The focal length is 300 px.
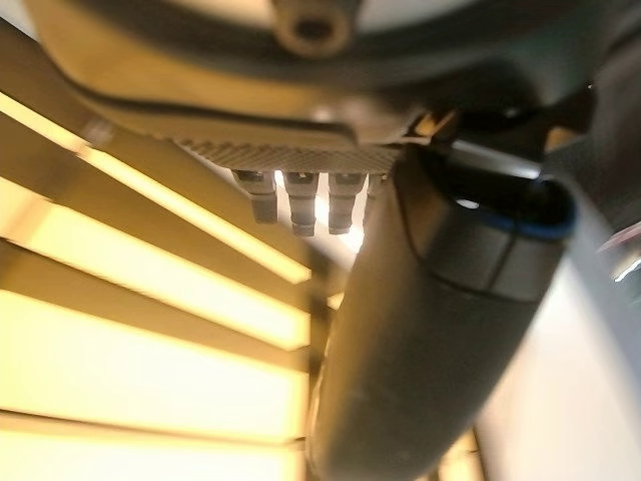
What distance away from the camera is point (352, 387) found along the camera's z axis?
8.0 centimetres

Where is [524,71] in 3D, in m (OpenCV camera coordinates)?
(0.028, -0.027, 0.046)

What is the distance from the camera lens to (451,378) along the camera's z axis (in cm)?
6.8

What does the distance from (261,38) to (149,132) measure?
3.0cm

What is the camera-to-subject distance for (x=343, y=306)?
7.9 centimetres

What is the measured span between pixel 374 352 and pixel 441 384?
1.7cm

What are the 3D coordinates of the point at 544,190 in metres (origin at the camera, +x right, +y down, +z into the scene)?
(0.035, -0.010, 0.051)

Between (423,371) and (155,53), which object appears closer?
(155,53)

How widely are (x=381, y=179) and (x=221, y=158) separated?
45 mm

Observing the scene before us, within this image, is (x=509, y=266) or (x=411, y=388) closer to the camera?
(x=509, y=266)

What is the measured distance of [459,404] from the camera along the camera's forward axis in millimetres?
72

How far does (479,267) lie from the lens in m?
0.051

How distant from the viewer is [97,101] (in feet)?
0.156

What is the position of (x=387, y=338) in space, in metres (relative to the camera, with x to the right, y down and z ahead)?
(0.011, 0.018, 0.066)

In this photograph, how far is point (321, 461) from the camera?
0.113m

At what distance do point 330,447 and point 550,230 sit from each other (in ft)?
0.318

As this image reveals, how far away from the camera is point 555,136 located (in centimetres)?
5.4

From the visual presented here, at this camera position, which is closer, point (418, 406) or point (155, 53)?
point (155, 53)

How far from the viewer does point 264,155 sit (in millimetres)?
82

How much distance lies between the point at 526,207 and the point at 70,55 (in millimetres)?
69
